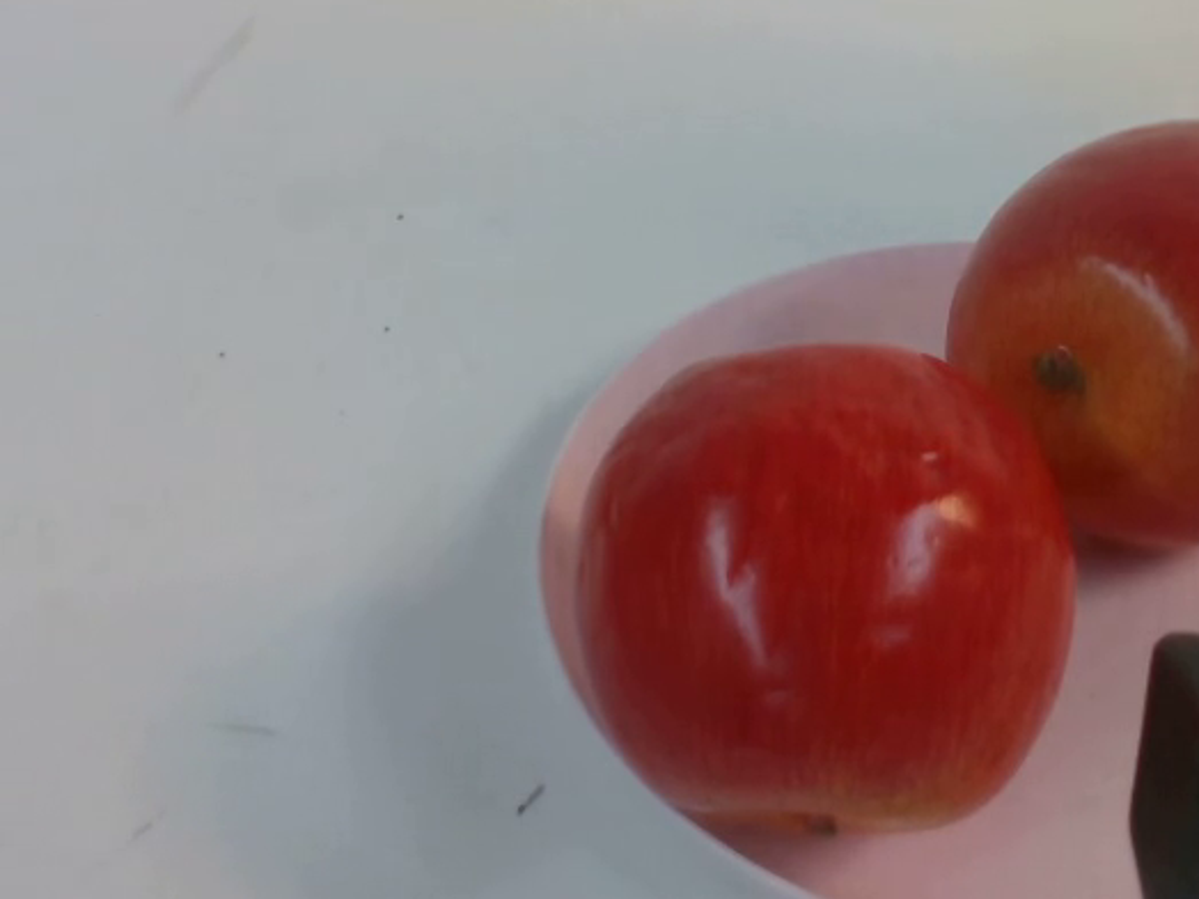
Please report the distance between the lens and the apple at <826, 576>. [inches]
It's about 7.5in away.
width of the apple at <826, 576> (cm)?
I'd put it at 7.6cm.
